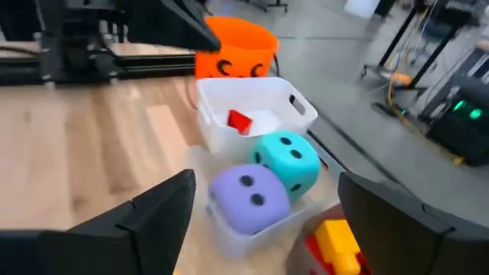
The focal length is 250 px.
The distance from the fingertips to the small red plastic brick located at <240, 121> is 35.4 centimetres.
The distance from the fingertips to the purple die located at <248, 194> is 17.6 centimetres.
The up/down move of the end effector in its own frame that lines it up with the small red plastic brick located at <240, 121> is 7.7 centimetres down.
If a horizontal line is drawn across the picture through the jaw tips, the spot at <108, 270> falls below it.
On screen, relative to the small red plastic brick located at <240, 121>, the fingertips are lower.
